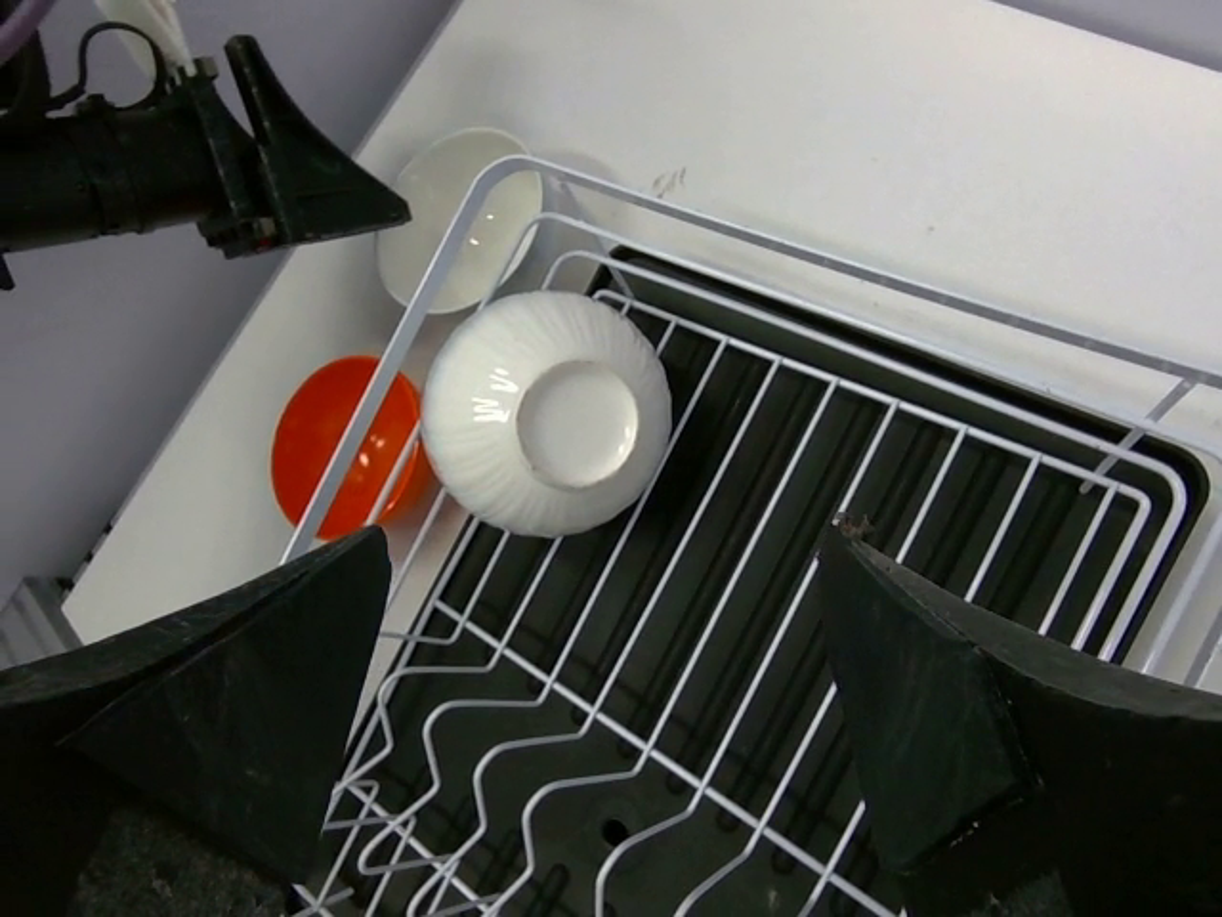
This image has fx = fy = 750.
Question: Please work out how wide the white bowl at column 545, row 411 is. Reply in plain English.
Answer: The white bowl at column 545, row 411 measures 10.9 centimeters across.

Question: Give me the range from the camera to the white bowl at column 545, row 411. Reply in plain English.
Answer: In camera coordinates, the white bowl at column 545, row 411 has a depth of 30.7 centimeters.

